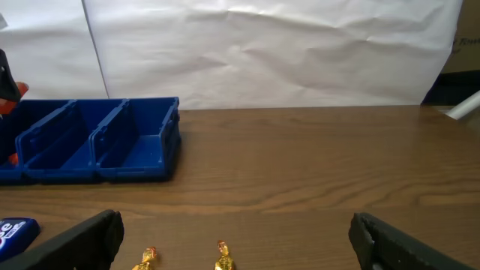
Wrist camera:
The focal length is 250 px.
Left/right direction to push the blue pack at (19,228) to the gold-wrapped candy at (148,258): right.
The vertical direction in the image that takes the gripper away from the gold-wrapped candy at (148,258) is up.
